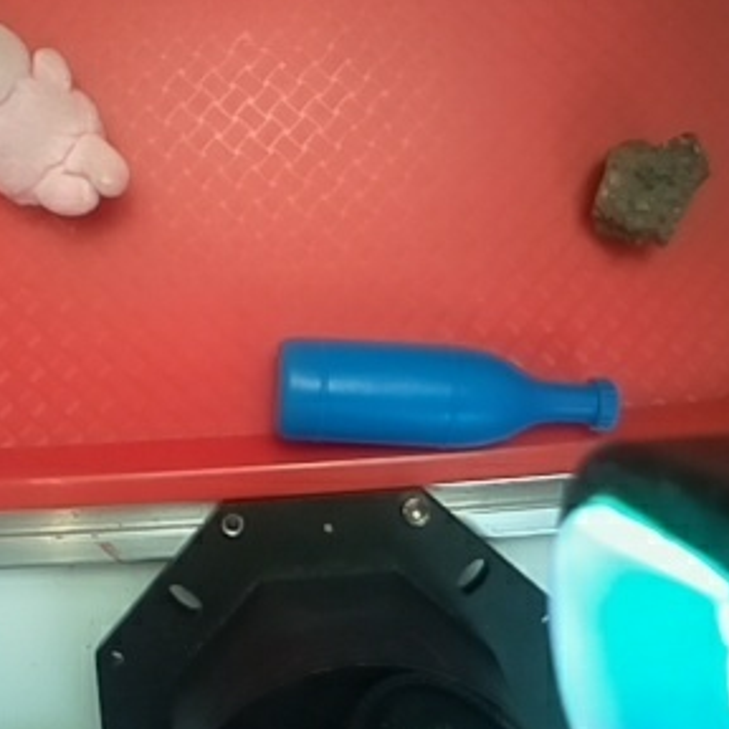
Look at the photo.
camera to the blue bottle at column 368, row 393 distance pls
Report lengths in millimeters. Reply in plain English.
The distance between the lens and the blue bottle at column 368, row 393 is 261 millimeters.

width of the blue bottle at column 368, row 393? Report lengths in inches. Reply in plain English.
The real width of the blue bottle at column 368, row 393 is roughly 1.2 inches.

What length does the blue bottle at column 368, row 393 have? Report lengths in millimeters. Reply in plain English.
The longest side of the blue bottle at column 368, row 393 is approximately 112 millimeters.

